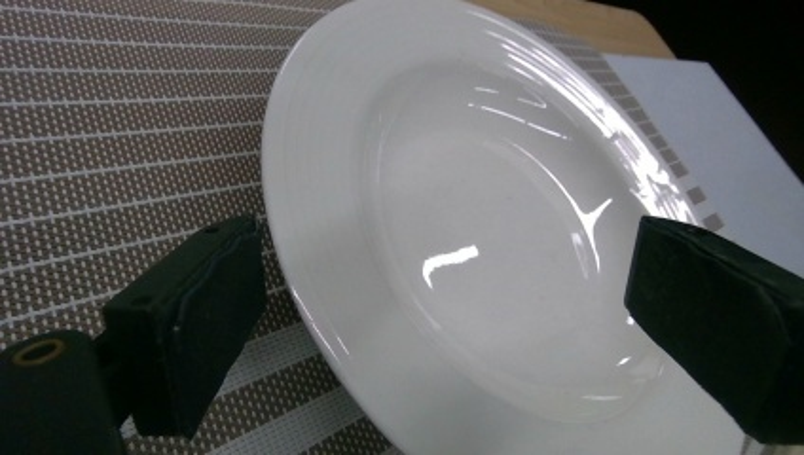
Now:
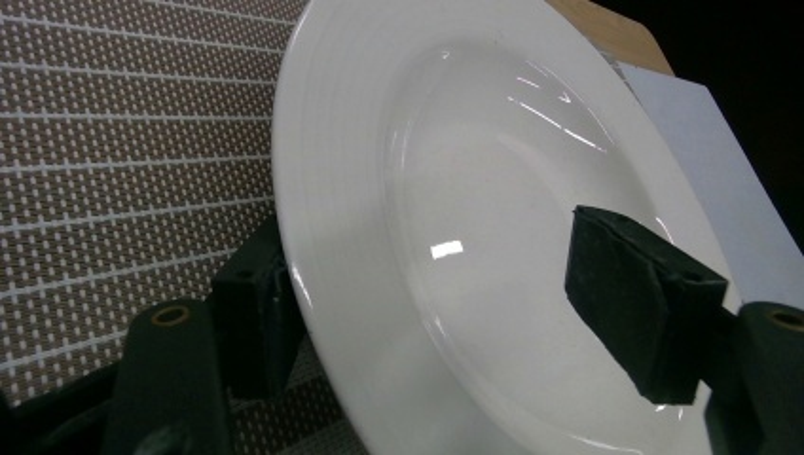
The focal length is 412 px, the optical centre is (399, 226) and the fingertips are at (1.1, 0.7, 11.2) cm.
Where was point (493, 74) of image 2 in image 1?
[459, 87]
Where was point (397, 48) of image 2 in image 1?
[364, 78]
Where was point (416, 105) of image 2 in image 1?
[387, 123]
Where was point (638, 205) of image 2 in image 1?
[617, 187]
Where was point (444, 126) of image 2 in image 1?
[417, 137]
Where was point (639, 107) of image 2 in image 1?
[611, 99]
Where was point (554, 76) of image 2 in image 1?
[519, 82]
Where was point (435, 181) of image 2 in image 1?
[412, 187]
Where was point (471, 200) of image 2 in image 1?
[448, 200]
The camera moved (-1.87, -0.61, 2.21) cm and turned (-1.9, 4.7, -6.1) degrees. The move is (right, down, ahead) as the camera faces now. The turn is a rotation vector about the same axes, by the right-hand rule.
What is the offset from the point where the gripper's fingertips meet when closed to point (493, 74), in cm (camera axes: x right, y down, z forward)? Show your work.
Match in image 1: (459, 87)
Lens distortion: small
With the camera's turn undone = (459, 87) rotated by (1.9, -4.7, 6.1) degrees = (440, 79)
Disparity in x = 440 - 493 = -53 px
Pixels from centre = 440 - 399 = 41 px
Depth = (focal length * move right - pixels from centre * move ahead) / disparity = (412 * (-1.87) - 41 * 2.21) / (-53) = (-770.44 - 90.61) / (-53) = -861.05 / (-53) = 16.2 cm
Right of the camera = (x - centre x) * depth / focal length = (493 - 399) * 16.2 / 412 = 3.7 cm
Down from the camera = (y - centre y) * depth / focal length = (74 - 226) * 16.2 / 412 = -6.0 cm
From the fingertips = (right, down, depth) - fingertips = (3.7, -6.0, 16.2) - (1.1, 0.7, 11.2) = (2.6, -6.7, 5.0) cm
Between the fingers? no
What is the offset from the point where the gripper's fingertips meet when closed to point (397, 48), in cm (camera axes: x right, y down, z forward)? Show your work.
Match in image 1: (364, 78)
Lens distortion: small
With the camera's turn undone = (364, 78) rotated by (1.9, -4.7, 6.1) degrees = (346, 56)
Disparity in x = 346 - 397 = -51 px
Pixels from centre = 346 - 399 = -53 px
Depth = (focal length * move right - pixels from centre * move ahead) / disparity = (412 * (-1.87) - (-53) * 2.21) / (-51) = (-770.44 - (-117.13)) / (-51) = -653.31 / (-51) = 12.8 cm
Right of the camera = (x - centre x) * depth / focal length = (397 - 399) * 12.8 / 412 = -0.1 cm
Down from the camera = (y - centre y) * depth / focal length = (48 - 226) * 12.8 / 412 = -5.5 cm
From the fingertips = (right, down, depth) - fingertips = (-0.1, -5.5, 12.8) - (1.1, 0.7, 11.2) = (-1.2, -6.2, 1.6) cm
Between the fingers? no
